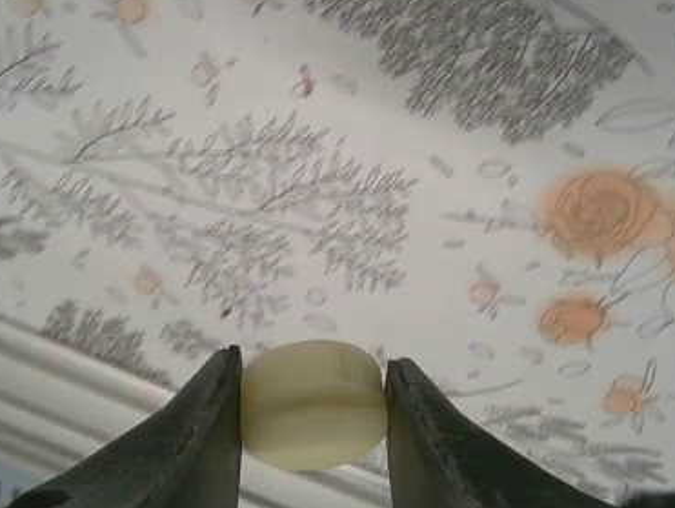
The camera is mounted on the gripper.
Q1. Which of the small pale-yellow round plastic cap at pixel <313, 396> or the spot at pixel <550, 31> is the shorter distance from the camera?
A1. small pale-yellow round plastic cap at pixel <313, 396>

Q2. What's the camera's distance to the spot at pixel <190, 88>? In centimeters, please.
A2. 21.3

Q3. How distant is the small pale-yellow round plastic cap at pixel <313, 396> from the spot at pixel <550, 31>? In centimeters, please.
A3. 11.5

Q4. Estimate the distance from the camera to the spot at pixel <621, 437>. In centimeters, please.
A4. 25.2

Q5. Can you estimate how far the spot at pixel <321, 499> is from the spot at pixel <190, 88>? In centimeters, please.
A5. 18.1

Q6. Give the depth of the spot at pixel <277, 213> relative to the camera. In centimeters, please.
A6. 23.0

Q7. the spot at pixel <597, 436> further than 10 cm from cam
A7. yes

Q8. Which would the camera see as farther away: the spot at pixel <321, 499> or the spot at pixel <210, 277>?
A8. spot at pixel <321, 499>

